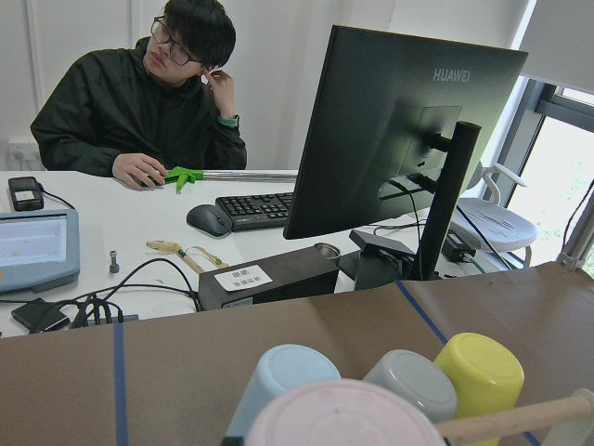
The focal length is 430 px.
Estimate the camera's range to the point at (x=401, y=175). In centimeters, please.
74.7
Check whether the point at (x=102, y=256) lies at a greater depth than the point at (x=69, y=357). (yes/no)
Yes
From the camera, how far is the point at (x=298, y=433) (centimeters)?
12.4
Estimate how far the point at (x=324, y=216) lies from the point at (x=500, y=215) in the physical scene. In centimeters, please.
164.0
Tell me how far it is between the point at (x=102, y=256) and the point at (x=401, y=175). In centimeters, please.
55.4
